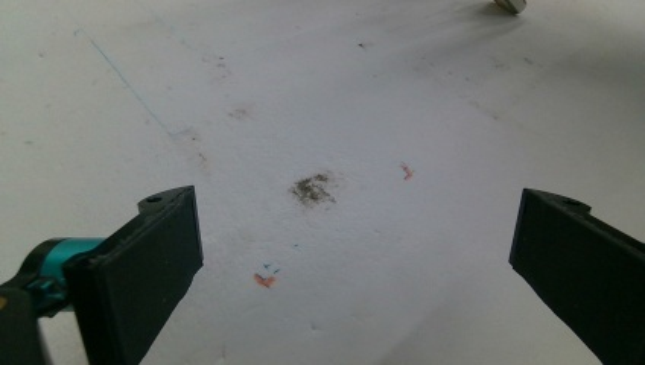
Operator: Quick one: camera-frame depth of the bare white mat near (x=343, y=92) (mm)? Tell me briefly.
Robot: 232 mm.
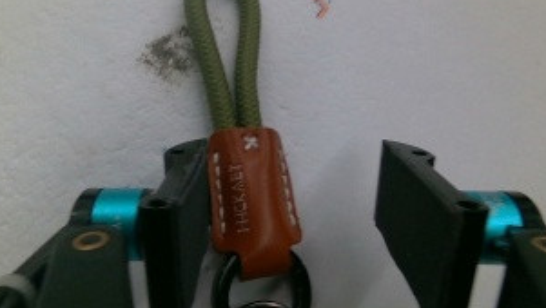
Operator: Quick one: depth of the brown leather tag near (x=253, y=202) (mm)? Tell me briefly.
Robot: 103 mm.
